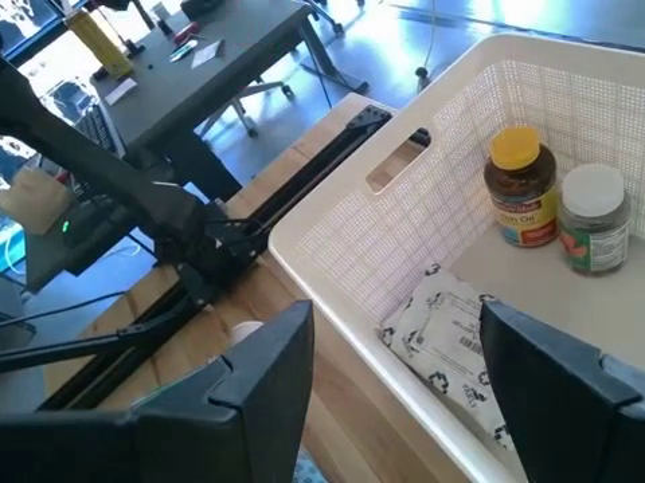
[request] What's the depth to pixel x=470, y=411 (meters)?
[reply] approx. 0.387 m
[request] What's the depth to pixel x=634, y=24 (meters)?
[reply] approx. 1.824 m
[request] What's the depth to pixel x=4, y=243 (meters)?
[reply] approx. 3.200 m
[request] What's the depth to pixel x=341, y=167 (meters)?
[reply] approx. 0.388 m
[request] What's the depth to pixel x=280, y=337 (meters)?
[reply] approx. 0.084 m
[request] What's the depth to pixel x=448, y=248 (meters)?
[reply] approx. 0.505 m
